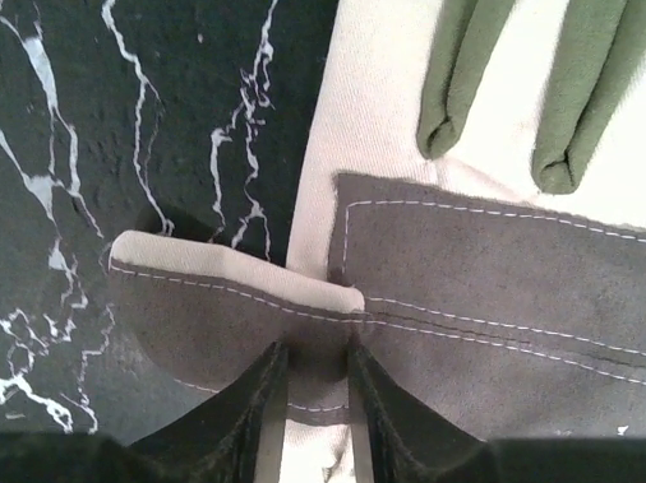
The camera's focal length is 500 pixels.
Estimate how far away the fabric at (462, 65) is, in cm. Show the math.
Real size ≈ 1.3 cm
Edge pixels: (432, 53), (482, 73)
Size in the image = √((482 − 432)² + (73 − 53)²) = 54 px
Depth = focal length × real size / size in the image = 500 × 1.3 / 54 = 12.0 cm
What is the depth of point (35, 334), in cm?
15.2
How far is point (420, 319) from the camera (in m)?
0.146
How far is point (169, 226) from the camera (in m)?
0.141
